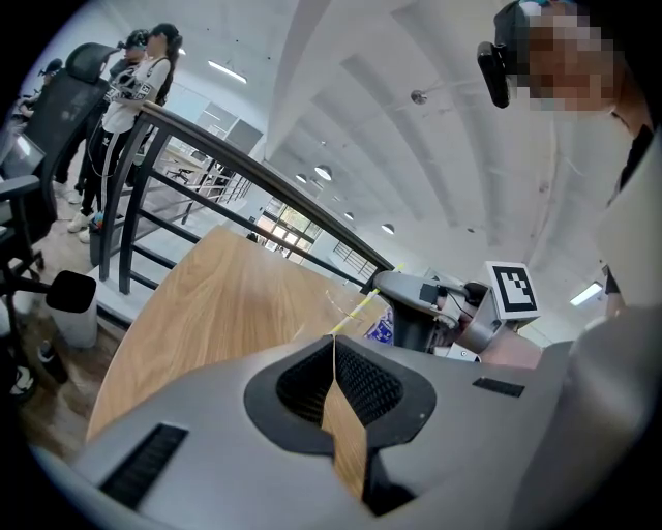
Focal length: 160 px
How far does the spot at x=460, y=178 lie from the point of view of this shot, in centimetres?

294.8cm.

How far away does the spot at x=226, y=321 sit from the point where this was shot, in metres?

0.216m.

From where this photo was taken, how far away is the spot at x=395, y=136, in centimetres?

307.8cm.

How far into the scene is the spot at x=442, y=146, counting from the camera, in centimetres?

256.0cm.

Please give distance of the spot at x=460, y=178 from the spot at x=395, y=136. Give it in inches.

76.2in.

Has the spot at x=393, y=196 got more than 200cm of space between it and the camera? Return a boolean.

True

